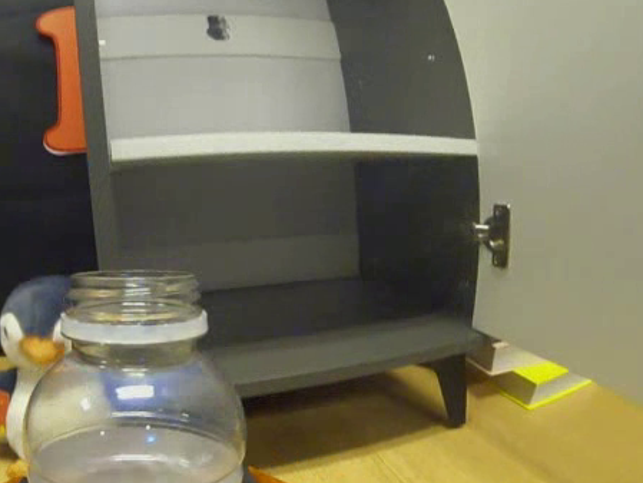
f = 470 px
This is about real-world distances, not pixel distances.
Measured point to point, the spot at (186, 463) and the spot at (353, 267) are 59.0 cm apart.
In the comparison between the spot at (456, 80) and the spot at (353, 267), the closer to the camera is the spot at (456, 80).
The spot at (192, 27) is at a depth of 57.1 cm.
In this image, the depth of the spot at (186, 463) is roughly 9.9 cm.
